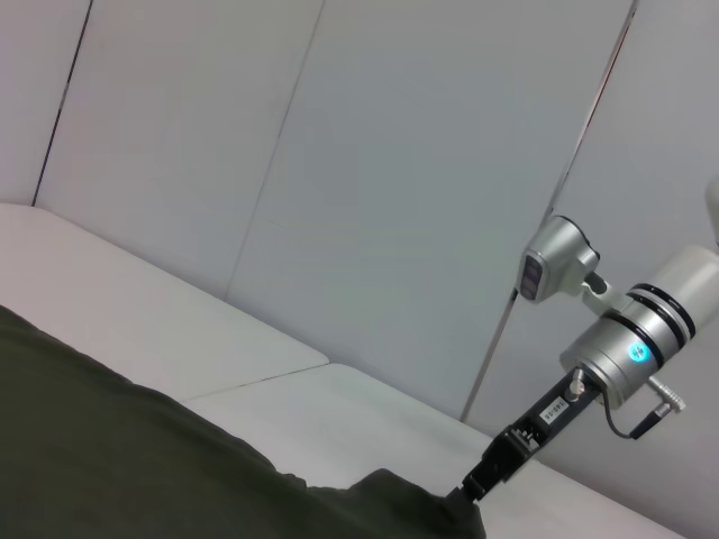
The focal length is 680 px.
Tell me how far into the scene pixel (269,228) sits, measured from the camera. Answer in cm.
About 94.6 cm.

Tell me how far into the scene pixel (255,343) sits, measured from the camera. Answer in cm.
About 82.7 cm.

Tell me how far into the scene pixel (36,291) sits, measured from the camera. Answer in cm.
About 72.4 cm.

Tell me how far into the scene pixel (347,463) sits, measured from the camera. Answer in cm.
About 59.6 cm.

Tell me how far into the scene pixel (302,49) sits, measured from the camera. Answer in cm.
About 92.9 cm.

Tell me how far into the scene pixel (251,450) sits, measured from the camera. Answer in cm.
About 51.4 cm.

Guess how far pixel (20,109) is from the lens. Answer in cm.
About 100.1 cm.

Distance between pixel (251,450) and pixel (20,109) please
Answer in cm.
About 73.3 cm.

